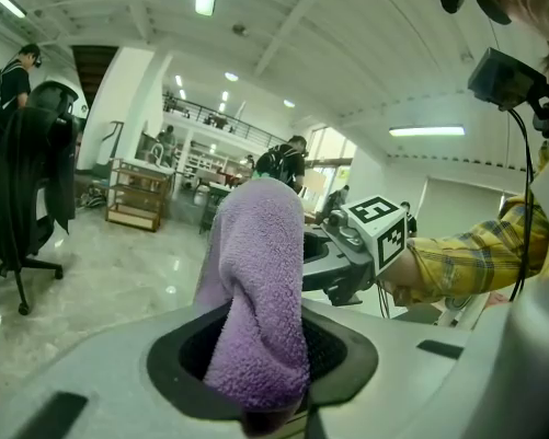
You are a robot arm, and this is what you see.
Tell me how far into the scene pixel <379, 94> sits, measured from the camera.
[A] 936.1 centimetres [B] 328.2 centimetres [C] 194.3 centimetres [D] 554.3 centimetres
C

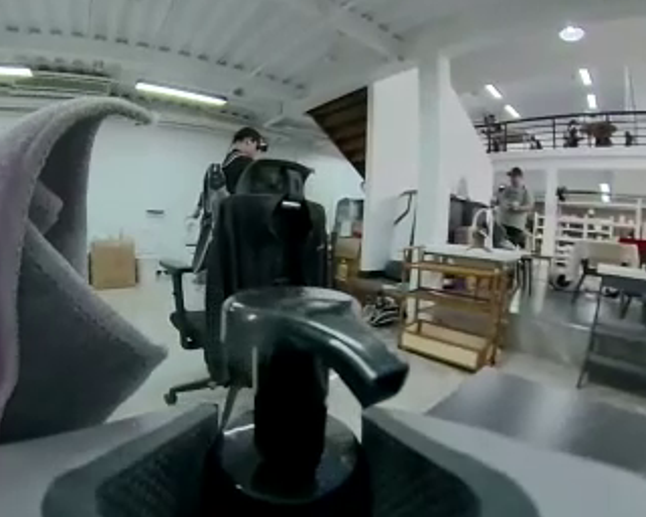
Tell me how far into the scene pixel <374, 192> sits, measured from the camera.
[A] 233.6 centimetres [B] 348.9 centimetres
B

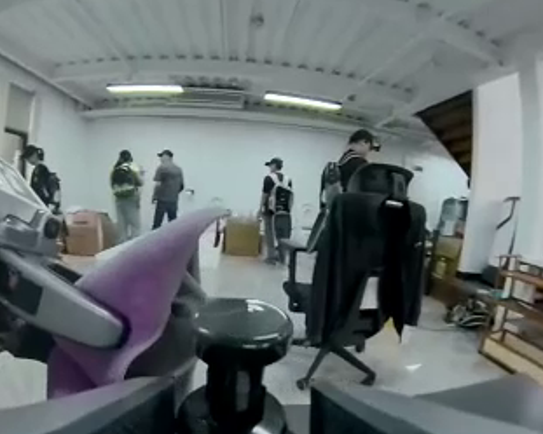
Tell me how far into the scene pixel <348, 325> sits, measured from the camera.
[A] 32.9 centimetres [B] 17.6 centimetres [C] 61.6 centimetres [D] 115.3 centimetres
D

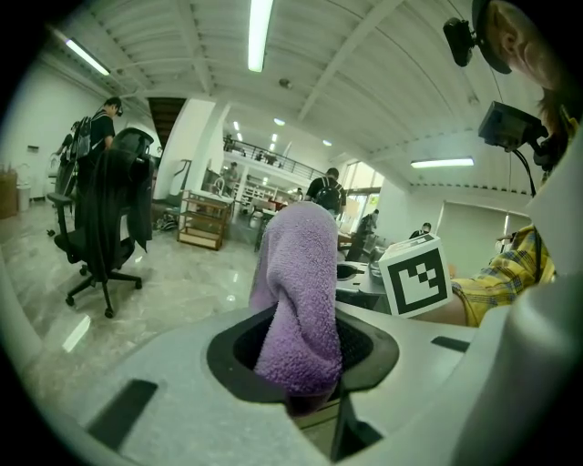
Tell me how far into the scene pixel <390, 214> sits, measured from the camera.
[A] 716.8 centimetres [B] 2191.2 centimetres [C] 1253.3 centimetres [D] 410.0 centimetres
D

